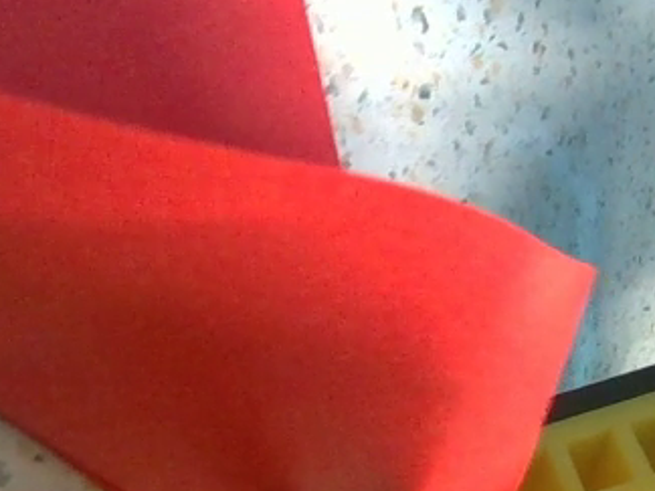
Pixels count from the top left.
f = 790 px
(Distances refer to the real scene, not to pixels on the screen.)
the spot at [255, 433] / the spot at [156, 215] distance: 3cm
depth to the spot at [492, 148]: 14cm
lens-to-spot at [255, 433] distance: 8cm
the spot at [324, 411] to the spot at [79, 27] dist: 5cm
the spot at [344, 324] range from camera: 8cm
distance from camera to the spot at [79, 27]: 7cm
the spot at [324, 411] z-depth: 8cm
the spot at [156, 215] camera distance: 7cm
